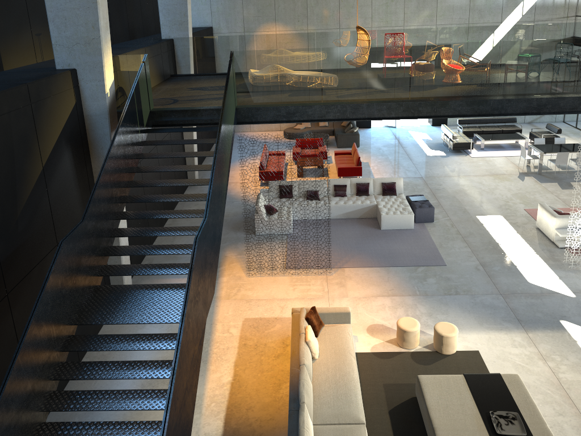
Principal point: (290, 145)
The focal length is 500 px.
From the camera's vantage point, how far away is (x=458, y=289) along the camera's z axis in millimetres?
10269

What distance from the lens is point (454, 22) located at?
71.2 feet

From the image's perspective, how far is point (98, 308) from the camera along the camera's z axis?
22.4 feet

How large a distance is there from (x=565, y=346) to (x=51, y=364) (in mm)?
8023

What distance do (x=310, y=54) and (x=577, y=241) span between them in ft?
59.0

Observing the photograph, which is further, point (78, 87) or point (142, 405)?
point (78, 87)

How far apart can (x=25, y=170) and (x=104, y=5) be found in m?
3.26

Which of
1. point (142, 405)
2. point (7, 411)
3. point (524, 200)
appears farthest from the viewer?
point (524, 200)

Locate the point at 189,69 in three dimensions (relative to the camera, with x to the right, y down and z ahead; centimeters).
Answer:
(-582, -437, 2878)

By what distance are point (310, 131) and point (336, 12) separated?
5.32m

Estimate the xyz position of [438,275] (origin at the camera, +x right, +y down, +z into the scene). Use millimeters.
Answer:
(3230, 2824, 10838)

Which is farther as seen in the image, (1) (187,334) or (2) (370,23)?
(2) (370,23)

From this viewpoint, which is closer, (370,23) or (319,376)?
(319,376)

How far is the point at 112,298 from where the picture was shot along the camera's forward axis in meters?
7.04

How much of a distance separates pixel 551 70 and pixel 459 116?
447cm

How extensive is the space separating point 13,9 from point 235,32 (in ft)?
43.9

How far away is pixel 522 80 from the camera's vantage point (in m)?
12.0

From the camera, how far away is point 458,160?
18.1 m

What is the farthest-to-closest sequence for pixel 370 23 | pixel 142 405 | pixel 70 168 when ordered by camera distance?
pixel 370 23 → pixel 70 168 → pixel 142 405

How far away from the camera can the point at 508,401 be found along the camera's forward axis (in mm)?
6916

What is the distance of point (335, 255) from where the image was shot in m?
11.8

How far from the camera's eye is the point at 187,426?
5486 mm

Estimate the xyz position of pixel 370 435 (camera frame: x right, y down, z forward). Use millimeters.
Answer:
(1110, 4043, 6933)
